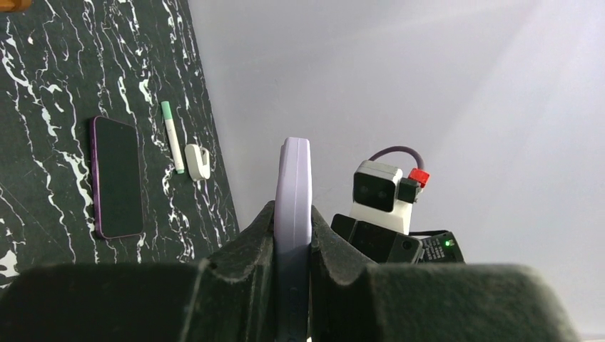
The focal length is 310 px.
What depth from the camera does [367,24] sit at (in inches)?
26.57

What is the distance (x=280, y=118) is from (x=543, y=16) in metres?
0.571

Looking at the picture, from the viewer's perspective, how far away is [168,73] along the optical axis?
1.801ft

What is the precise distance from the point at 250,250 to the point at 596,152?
0.828 meters

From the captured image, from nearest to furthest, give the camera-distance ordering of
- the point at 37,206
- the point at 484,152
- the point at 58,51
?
the point at 37,206, the point at 58,51, the point at 484,152

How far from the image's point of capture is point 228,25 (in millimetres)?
717

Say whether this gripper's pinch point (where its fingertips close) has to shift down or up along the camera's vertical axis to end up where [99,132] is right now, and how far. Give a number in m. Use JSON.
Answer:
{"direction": "up", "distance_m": 0.066}

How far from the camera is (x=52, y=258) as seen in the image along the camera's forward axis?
11.36 inches

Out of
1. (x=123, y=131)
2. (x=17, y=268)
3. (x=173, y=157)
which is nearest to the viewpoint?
(x=17, y=268)

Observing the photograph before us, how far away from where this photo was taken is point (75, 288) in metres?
0.032

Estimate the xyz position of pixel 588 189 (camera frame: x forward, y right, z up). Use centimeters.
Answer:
(64.2, 61.6, -3.3)

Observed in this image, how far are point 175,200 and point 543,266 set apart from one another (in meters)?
0.800

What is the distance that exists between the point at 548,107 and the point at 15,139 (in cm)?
85.3

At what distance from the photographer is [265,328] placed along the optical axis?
7.9 cm

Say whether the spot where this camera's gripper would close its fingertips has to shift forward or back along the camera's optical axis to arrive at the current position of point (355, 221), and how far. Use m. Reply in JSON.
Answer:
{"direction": "forward", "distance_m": 0.140}

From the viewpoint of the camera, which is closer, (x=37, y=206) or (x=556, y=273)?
(x=37, y=206)

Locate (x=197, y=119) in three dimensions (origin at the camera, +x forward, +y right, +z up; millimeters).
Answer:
(630, -203, 112)

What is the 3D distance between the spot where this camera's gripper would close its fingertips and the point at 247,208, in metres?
0.634

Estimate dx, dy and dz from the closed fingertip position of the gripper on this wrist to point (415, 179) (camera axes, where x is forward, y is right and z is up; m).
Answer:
(0.149, 0.117, 0.013)

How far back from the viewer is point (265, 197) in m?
0.765

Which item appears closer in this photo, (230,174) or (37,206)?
(37,206)

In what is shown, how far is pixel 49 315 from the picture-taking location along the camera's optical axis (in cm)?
3.1

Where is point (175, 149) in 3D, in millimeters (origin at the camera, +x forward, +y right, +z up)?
(516, -204, 40)

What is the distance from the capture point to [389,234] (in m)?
0.280

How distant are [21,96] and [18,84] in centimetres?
1.1

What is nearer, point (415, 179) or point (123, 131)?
point (415, 179)

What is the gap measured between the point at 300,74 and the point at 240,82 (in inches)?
5.58
